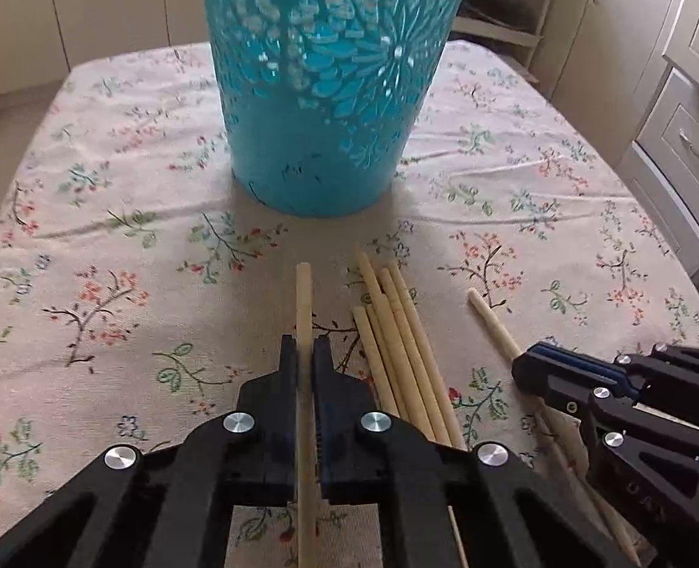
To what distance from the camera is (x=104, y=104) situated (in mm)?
237

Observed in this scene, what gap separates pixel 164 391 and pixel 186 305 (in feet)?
0.137

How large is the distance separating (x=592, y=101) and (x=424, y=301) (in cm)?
99.8

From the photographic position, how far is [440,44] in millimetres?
141

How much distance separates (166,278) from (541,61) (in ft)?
4.021

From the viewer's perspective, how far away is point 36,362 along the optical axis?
4.97 inches

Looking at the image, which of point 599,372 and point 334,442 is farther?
point 599,372

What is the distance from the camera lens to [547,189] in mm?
259

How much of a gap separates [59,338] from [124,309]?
36 mm

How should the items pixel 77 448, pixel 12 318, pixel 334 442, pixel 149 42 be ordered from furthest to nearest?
pixel 149 42 → pixel 12 318 → pixel 77 448 → pixel 334 442

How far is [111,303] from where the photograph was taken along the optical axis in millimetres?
153

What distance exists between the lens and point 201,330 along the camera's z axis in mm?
156

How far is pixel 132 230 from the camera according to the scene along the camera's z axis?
17.8 centimetres

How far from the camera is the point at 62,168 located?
19.1 centimetres

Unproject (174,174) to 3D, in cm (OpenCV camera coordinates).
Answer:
(-10.5, -6.6, 20.6)

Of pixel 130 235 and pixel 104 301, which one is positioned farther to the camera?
pixel 130 235

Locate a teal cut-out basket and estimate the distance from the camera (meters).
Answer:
[333, 52], 0.122 meters

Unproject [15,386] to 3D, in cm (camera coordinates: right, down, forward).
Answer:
(-14.5, 5.1, 11.7)

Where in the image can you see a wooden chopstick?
(304, 299)
